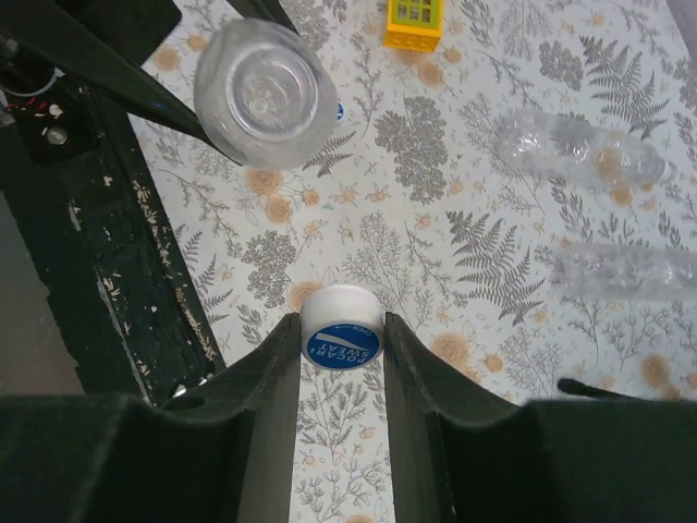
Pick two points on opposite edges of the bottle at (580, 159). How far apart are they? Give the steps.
Real span ≈ 7.8 cm
Edge pixels: (575, 182), (588, 124)
Span in pixels = √((588 - 575)² + (182 - 124)²) = 59 px
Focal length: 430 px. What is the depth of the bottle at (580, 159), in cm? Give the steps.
Distance from the camera = focal length × real span / span in pixels = 430 × 7.8 / 59 = 56.8 cm
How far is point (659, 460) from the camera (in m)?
0.03
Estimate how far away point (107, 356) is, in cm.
44.8
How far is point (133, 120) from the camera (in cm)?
47.0
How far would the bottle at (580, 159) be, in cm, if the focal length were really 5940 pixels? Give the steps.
Distance from the camera = focal length × real span / span in pixels = 5940 × 7.8 / 59 = 785.3 cm
